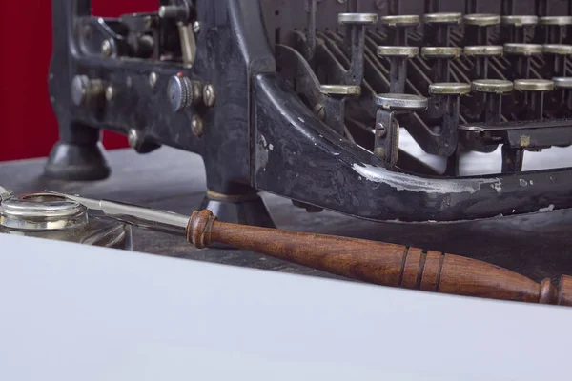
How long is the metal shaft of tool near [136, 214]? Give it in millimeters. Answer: 44
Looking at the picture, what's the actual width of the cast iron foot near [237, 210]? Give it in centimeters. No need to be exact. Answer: 3
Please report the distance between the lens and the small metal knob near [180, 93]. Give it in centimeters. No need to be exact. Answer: 49
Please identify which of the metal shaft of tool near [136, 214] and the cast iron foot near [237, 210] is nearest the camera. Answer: metal shaft of tool
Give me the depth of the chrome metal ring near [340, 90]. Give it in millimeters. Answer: 461
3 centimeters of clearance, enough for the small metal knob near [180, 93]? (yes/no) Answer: yes
